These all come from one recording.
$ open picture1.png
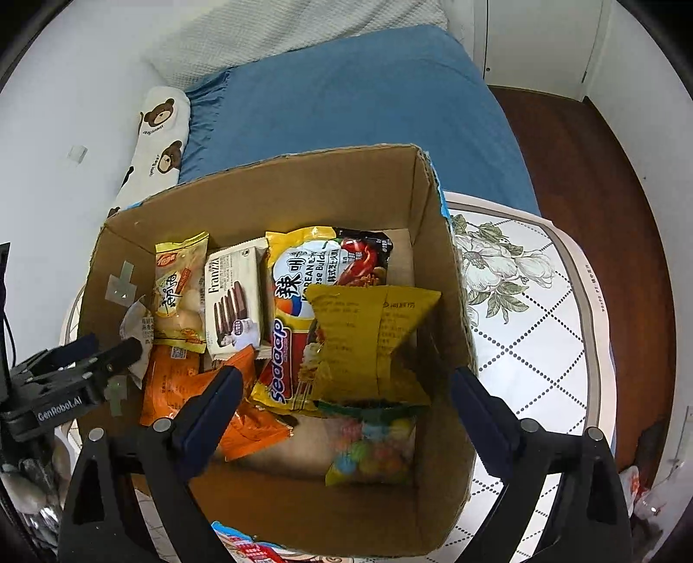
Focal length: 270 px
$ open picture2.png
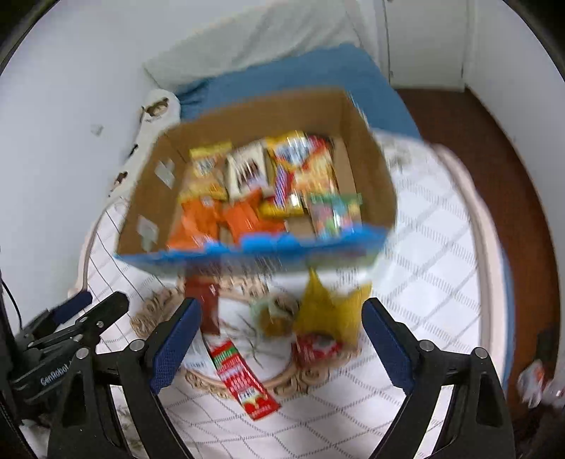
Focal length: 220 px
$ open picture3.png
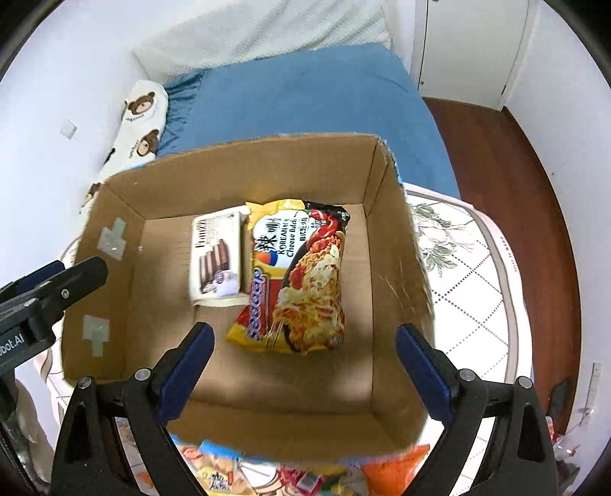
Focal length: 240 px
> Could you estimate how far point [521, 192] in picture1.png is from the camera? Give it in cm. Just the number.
52.4
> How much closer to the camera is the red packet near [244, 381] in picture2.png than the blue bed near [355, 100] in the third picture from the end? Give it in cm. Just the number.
41.2
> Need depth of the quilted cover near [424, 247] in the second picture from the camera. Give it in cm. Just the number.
25.8
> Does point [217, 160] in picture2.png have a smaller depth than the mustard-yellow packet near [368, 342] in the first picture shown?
Nope.
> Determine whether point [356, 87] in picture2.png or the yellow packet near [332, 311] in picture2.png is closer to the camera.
yellow packet near [332, 311] in picture2.png
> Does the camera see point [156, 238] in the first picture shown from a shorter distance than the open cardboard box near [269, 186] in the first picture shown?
Nope.
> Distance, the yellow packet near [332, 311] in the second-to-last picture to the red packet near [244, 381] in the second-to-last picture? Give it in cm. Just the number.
17.5
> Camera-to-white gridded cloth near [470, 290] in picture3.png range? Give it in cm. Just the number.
22.1
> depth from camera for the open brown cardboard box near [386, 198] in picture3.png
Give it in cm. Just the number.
19.5
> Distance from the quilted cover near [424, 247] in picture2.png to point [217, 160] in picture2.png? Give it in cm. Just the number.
35.9
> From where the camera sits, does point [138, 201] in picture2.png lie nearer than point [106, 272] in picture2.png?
Yep.
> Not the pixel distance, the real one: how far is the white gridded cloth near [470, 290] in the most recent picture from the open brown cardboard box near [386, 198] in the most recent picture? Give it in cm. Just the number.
15.1
